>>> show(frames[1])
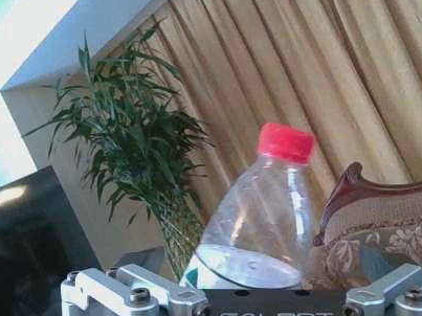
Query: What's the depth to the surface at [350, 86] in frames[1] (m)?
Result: It's about 2.25 meters away.
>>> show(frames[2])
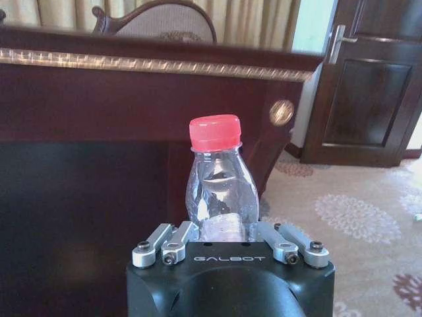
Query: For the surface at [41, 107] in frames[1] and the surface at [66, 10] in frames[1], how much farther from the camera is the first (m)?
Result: About 0.73 meters further away.
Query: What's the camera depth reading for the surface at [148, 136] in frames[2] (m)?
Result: The surface at [148, 136] in frames[2] sits about 0.42 meters away.
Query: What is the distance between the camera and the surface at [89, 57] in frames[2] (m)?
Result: I'd say 0.34 meters.
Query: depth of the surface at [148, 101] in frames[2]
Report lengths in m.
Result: Estimated at 0.39 meters.
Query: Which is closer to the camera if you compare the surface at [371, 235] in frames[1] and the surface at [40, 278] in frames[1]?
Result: The surface at [371, 235] in frames[1] is closer.
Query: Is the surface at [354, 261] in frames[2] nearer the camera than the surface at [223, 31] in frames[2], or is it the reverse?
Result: The surface at [354, 261] in frames[2], by the look of it.
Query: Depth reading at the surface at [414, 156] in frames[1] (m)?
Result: It's about 2.17 meters away.
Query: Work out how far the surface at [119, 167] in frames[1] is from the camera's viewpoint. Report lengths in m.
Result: About 2.25 meters from the camera.
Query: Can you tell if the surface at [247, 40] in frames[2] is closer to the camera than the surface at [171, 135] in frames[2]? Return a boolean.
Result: False
